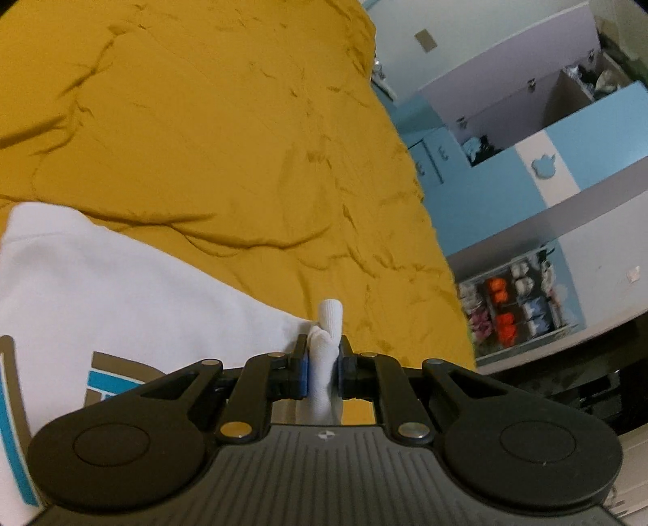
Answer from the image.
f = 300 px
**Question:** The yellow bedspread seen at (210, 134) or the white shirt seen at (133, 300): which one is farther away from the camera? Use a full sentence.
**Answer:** Between the white shirt seen at (133, 300) and the yellow bedspread seen at (210, 134), the one that lies farther from the camera is the yellow bedspread.

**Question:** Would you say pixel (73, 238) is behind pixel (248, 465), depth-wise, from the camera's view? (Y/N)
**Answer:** Y

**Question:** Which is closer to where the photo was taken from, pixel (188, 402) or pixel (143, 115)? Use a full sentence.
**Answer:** In this photo, of pixel (188, 402) and pixel (143, 115), the one closer to the camera is pixel (188, 402).

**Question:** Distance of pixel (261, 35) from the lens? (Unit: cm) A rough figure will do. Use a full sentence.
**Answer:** Along the camera's viewing axis, pixel (261, 35) is 50 cm out.

